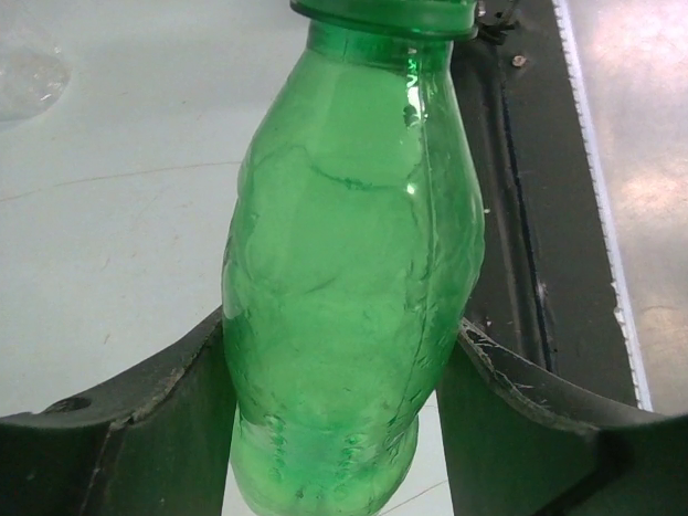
From where this photo was taken, how far away is the green bottle at (352,269)? Round it.
Answer:
about 9 centimeters
From where this photo was taken, how far away is point (673,412)? Round it.
Answer:
about 33 centimeters
From where this photo was taken, how far away is point (594,299)? Round it.
Answer:
about 34 centimeters
